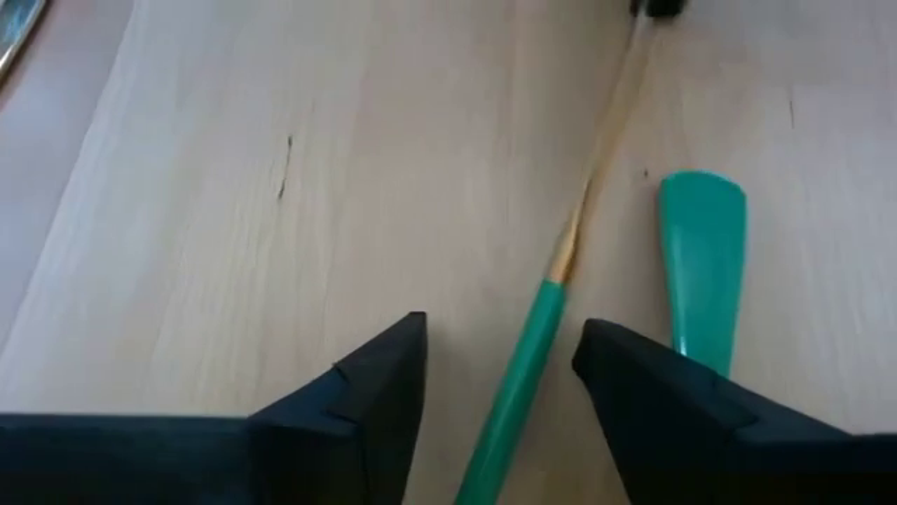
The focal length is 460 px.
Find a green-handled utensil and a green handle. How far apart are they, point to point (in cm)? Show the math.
Green-handled utensil: pixel (702, 198), depth ≈ 10.2 cm
Green handle: pixel (491, 462), depth ≈ 9.5 cm
Gap across the image ≈ 7.4 cm
Depth gap = 10.2 - 9.5 = 0.7 cm
Total distance = sqrt(gap across the image^2 + depth gap^2) = sqrt(7.4^2 + 0.7^2) = 7.4 cm
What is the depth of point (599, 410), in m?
0.094
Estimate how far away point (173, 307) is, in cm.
11.8
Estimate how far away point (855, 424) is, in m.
0.091
